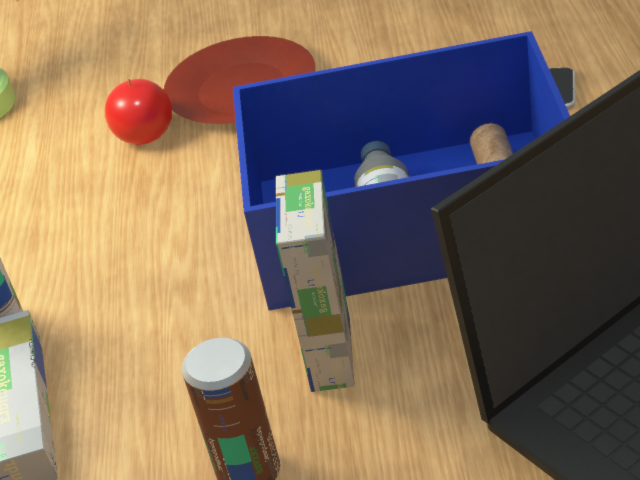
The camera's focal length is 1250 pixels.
<question>How much farther from the camera is pixel 240,270 than pixel 513,320?</question>
<answer>~0.227 meters.</answer>
<question>How much farther from the camera is pixel 83,281 than the can at 231,410?</question>
<answer>~0.302 meters.</answer>
<question>How much farther from the camera is the plate at 227,68 than the box at 314,280?</question>
<answer>~0.493 meters.</answer>
<question>How much farther from the camera is pixel 2,128 than pixel 329,360?</question>
<answer>~0.418 meters.</answer>
<question>Please report the distance between the lens and pixel 297,234.</question>
<answer>~0.968 meters.</answer>
<question>i need the depth for pixel 583,304</question>
<answer>~1.029 meters.</answer>
<question>Distance of the plate at 227,68 relative to pixel 83,281?</question>
<answer>~0.371 meters.</answer>
